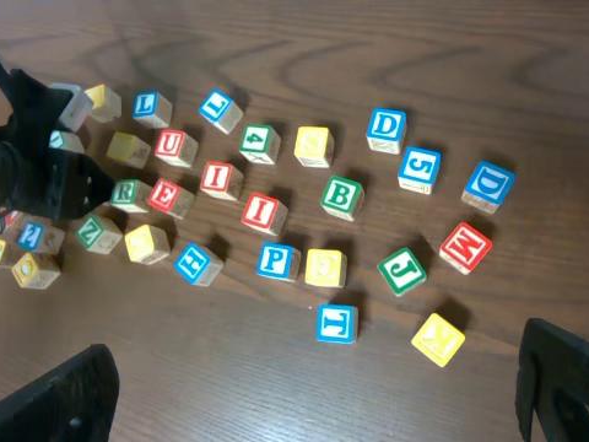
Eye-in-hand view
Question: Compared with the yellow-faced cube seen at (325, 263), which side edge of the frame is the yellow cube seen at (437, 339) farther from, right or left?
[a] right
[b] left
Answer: [b]

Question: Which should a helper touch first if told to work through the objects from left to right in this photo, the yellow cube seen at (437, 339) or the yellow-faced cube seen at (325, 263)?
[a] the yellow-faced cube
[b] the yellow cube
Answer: [a]

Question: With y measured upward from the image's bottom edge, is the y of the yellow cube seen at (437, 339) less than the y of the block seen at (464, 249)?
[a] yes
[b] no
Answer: [a]

